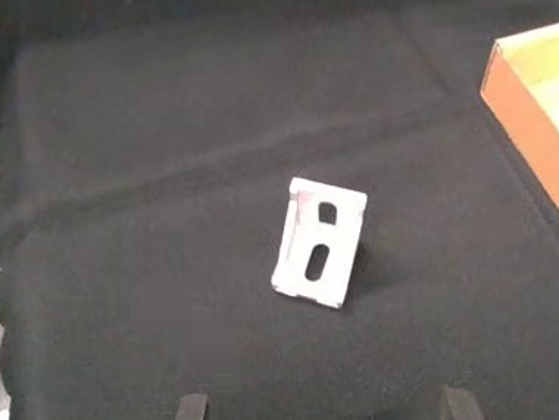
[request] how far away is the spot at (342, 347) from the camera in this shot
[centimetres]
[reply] around 26.7 centimetres
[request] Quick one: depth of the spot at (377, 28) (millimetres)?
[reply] around 379 millimetres
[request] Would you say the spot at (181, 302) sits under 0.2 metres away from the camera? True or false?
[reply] false
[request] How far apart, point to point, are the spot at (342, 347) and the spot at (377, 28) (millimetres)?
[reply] around 216 millimetres
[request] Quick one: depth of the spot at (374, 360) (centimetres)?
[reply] around 26.3 centimetres
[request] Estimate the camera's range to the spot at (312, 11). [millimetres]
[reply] around 391 millimetres
